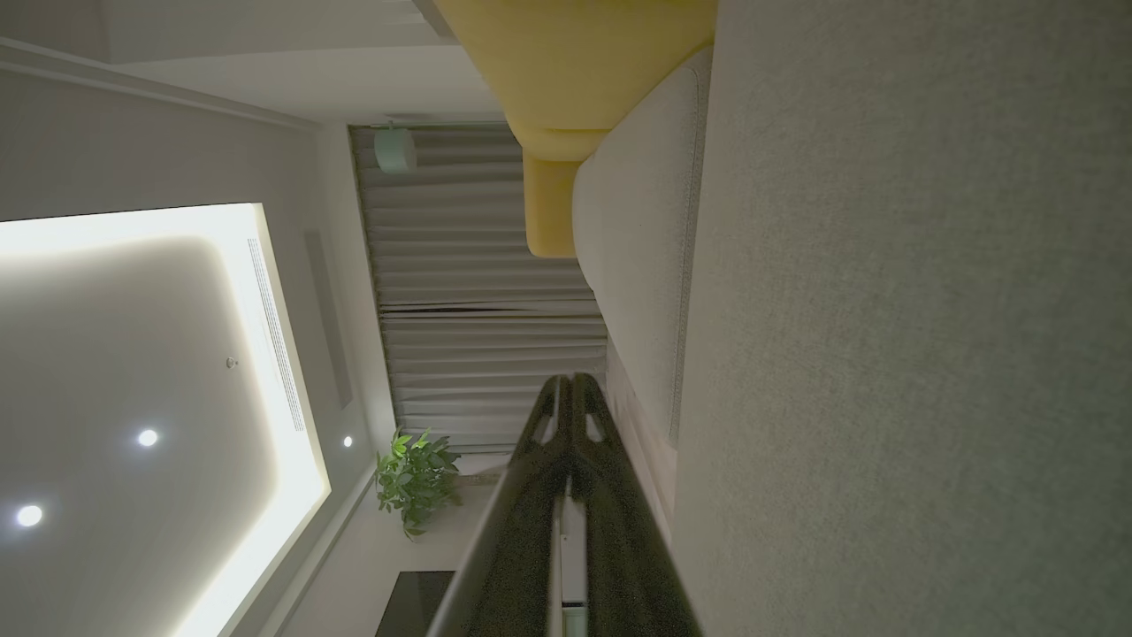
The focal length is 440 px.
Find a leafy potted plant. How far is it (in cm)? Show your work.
Location: (416, 479)
Opposite edges: (416, 436), (416, 536)
Size in the image = 536 - 436 = 100 px
Real size ≈ 76.4 cm
Distance from the camera = focal length × real size / size in the image = 440 × 76.4 / 100 = 336.2 cm
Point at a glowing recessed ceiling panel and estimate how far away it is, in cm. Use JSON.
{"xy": [133, 354], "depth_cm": 187.9}
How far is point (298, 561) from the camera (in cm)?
294.3
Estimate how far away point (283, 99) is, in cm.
235.4
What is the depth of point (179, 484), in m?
2.103
